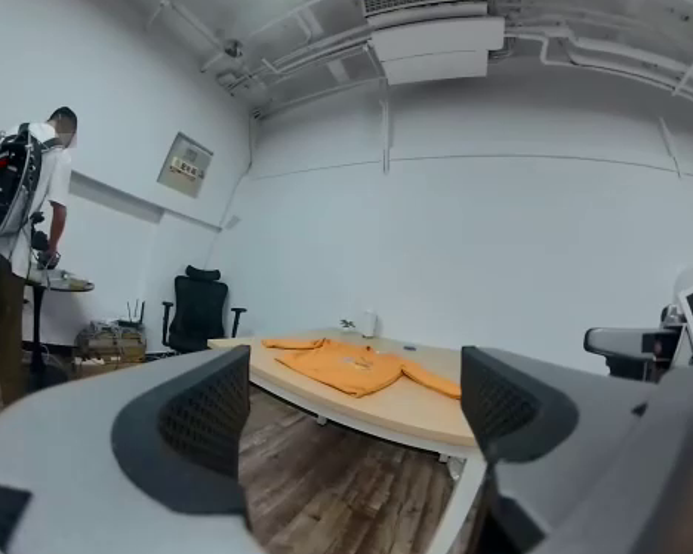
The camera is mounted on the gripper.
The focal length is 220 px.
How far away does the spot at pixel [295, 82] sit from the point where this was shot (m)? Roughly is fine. 1.9m.
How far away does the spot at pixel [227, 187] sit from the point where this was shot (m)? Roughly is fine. 2.2m.
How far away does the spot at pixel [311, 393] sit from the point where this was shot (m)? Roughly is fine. 0.6m.
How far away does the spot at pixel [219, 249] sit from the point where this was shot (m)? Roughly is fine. 2.3m.
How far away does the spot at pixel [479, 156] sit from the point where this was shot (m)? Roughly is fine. 1.3m.
